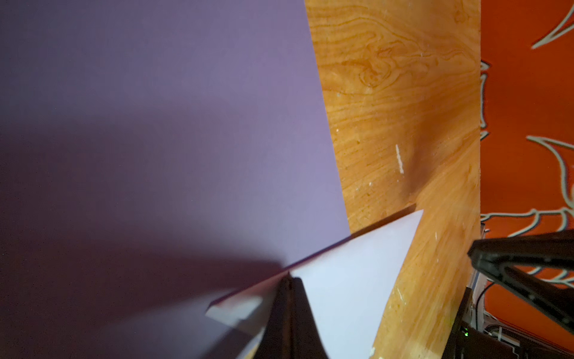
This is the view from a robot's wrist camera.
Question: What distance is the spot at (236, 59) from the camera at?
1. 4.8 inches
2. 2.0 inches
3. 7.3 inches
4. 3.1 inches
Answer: 4.

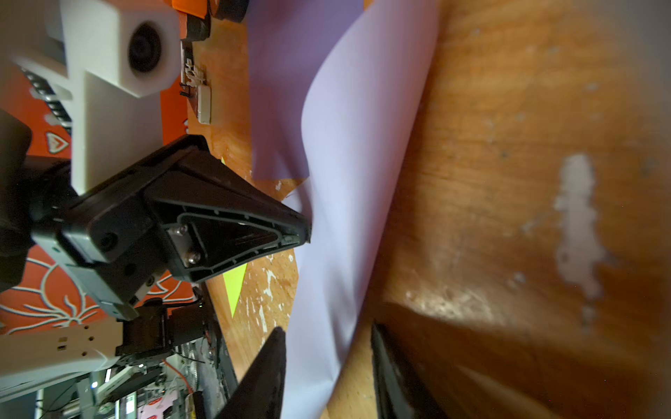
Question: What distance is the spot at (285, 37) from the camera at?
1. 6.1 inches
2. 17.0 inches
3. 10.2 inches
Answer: 1.

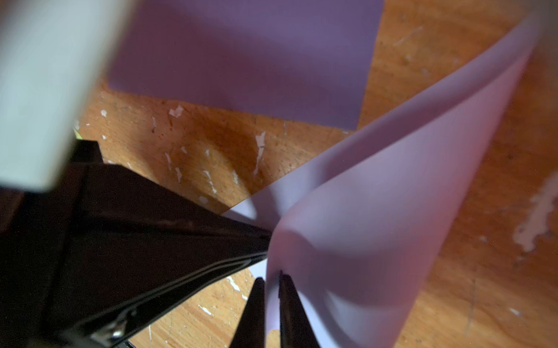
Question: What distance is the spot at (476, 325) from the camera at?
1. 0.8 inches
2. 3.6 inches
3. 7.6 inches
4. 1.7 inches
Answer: 2.

